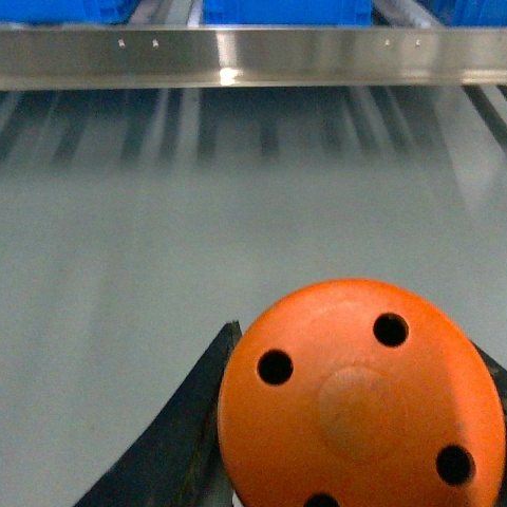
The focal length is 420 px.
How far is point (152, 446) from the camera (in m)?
0.063
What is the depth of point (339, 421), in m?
0.066
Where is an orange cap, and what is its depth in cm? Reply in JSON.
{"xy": [359, 400], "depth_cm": 6.6}
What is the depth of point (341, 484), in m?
0.063
